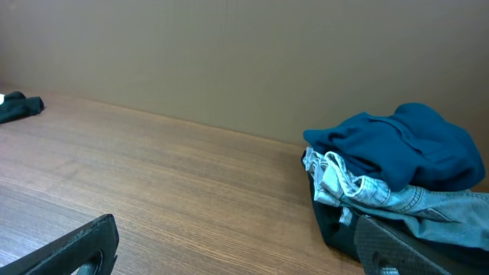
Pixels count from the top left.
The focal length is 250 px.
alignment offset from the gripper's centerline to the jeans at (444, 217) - 27.1 cm to the right; 16.4 cm down
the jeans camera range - 33.0 cm
